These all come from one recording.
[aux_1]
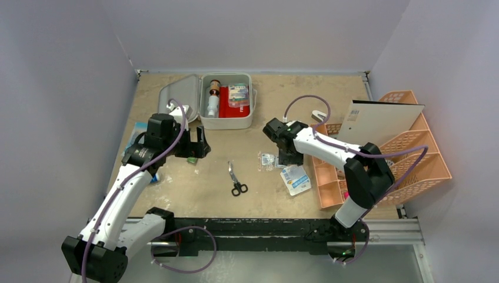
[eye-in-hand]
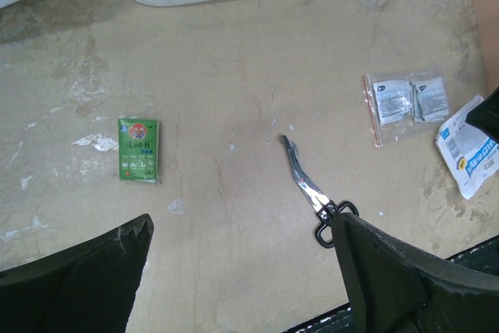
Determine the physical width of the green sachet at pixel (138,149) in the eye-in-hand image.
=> 3.4 centimeters
